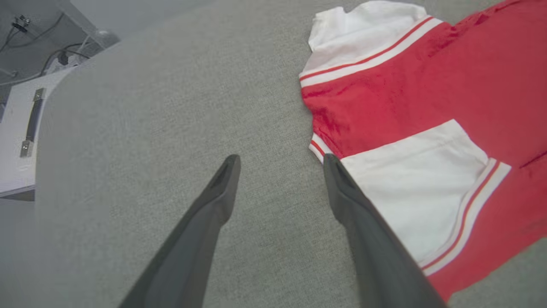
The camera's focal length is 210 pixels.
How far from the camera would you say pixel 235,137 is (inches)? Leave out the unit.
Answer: 8.5
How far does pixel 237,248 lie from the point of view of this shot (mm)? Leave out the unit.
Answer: 185
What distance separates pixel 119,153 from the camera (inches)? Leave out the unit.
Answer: 9.0
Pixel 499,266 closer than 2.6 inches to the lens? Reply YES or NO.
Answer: NO
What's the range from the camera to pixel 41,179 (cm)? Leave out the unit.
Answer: 24.7
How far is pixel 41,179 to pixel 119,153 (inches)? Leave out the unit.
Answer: 4.9
